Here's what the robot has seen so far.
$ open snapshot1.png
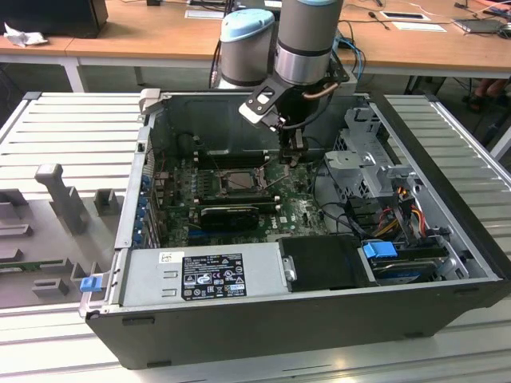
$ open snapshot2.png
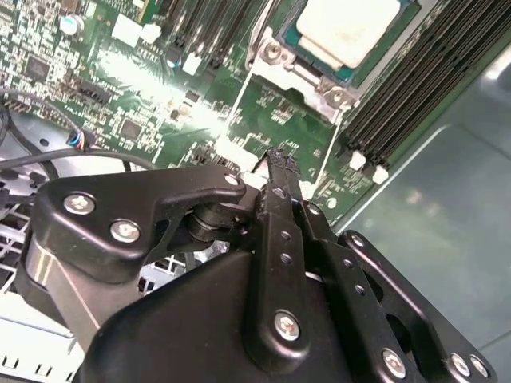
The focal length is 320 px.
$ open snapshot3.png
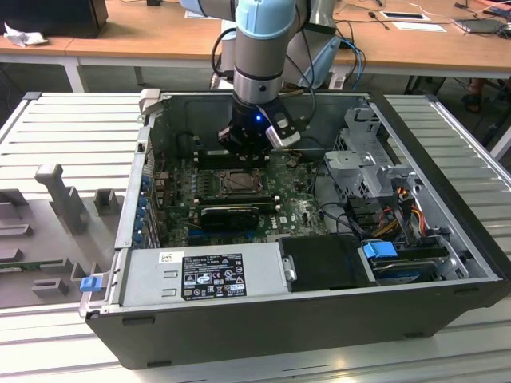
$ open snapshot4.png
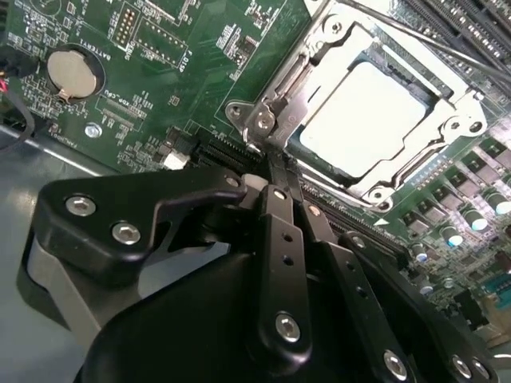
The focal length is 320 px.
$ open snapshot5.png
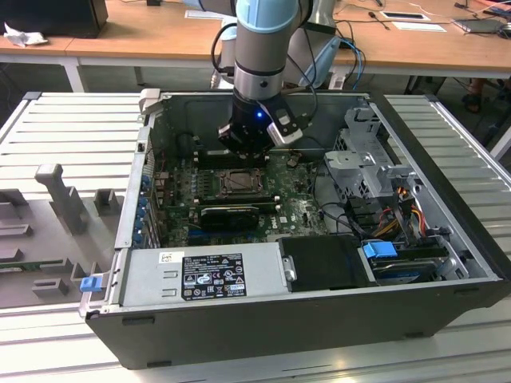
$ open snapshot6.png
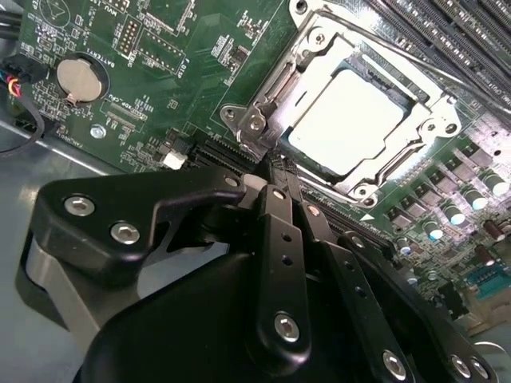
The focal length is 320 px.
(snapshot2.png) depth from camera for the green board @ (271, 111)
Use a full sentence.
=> The green board @ (271, 111) has a depth from the camera of 7.7 inches.
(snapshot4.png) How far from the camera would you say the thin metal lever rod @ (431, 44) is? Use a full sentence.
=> The scene depth at the thin metal lever rod @ (431, 44) is 4.8 inches.
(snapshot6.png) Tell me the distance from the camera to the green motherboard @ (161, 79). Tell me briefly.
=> The scene depth at the green motherboard @ (161, 79) is 5.8 inches.
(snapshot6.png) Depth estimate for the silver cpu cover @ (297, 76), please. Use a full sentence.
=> The distance between the lens and the silver cpu cover @ (297, 76) is 5.4 inches.
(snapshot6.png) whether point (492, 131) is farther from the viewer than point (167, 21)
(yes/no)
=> Yes
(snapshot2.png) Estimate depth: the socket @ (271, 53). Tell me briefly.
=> The socket @ (271, 53) sits 6.8 inches from the camera.
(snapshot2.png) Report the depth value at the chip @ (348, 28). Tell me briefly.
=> The chip @ (348, 28) is at a depth of 6.5 inches.
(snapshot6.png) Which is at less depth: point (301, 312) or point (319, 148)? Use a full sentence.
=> Looking at point (301, 312) and point (319, 148), the camera sits closer to point (301, 312).
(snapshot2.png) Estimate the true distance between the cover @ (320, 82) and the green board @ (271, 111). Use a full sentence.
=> As the crow flies, the cover @ (320, 82) to the green board @ (271, 111) is 1.3 inches.
